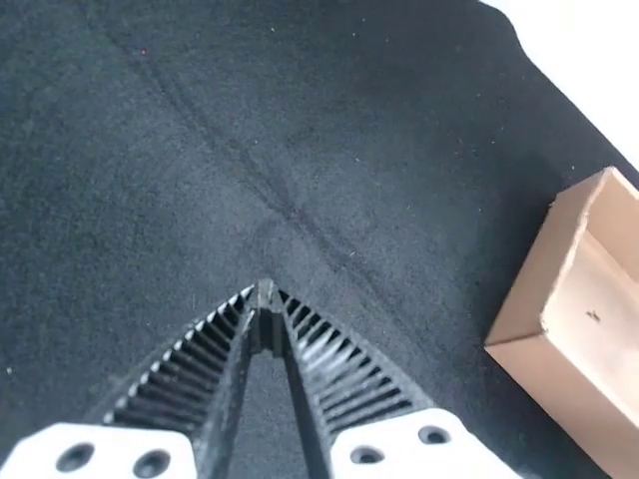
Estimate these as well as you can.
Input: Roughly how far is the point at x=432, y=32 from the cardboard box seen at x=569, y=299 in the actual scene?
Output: 19.9 centimetres
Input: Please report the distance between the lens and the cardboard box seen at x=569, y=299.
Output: 26.7 centimetres
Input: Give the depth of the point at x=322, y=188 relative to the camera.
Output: 22.0 centimetres
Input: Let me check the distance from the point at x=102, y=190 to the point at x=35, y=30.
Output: 7.7 centimetres
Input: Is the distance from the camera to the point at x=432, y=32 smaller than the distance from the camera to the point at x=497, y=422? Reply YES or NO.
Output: NO
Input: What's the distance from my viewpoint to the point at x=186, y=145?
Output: 19.7 centimetres
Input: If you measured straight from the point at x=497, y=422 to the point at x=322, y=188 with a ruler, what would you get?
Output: 13.6 centimetres
